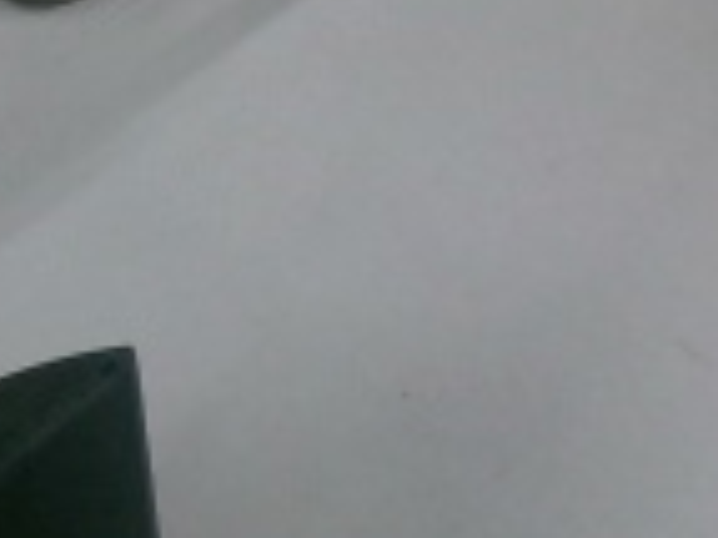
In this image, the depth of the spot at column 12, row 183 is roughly 7.3 in.
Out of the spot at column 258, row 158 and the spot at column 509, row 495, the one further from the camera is the spot at column 258, row 158.
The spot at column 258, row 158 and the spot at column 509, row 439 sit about 2.7 in from each other.
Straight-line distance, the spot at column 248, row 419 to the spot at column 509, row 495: 1.5 in.
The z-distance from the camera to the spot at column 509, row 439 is 5.8 in.
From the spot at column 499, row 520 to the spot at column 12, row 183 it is 3.8 in.
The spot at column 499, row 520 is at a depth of 5.5 in.
